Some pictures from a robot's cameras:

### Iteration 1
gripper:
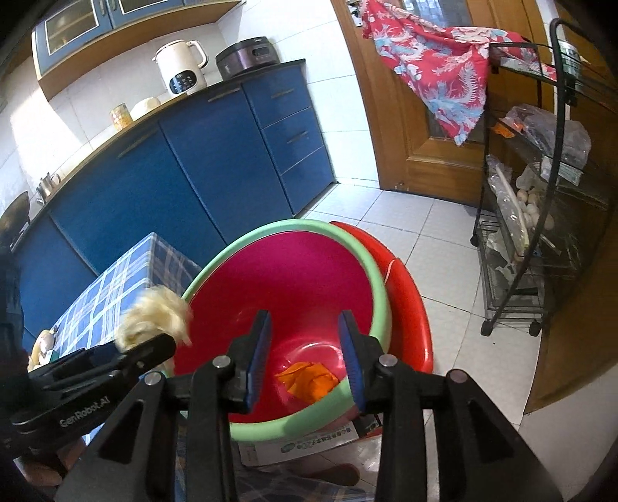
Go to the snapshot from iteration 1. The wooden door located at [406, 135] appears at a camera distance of 35.8 inches.
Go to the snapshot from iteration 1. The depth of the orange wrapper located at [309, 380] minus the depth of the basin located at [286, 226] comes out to 2.5 inches.

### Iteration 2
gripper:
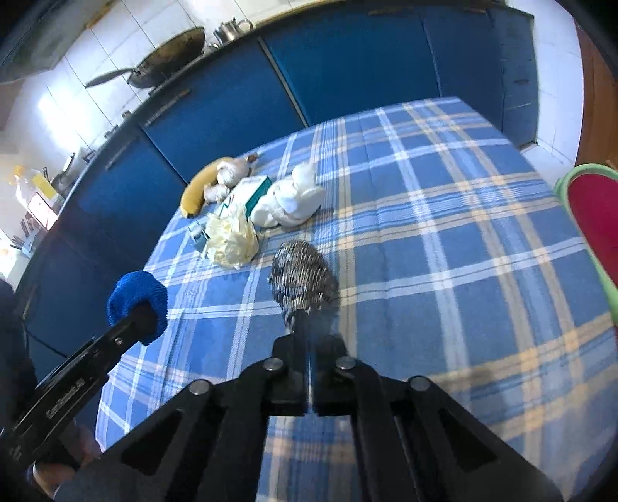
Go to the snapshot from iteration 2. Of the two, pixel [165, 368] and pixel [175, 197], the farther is pixel [175, 197].
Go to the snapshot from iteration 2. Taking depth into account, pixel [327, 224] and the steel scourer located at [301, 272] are 3.1 inches apart.
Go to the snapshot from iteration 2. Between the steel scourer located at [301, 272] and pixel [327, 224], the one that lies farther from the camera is pixel [327, 224].
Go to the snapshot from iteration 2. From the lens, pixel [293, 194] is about 7.3 inches away.
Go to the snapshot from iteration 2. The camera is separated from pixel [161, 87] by 15.5 inches.
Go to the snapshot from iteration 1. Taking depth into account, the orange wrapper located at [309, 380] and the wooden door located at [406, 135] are 40.6 inches apart.
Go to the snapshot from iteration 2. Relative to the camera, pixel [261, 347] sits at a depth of 6.5 inches.
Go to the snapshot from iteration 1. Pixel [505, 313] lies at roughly 22.3 inches from the camera.
